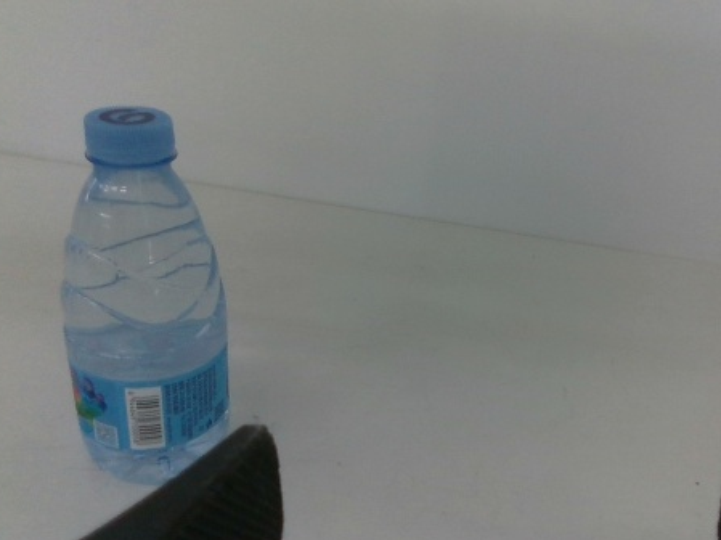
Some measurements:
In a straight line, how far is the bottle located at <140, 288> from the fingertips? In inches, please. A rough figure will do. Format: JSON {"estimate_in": 9}
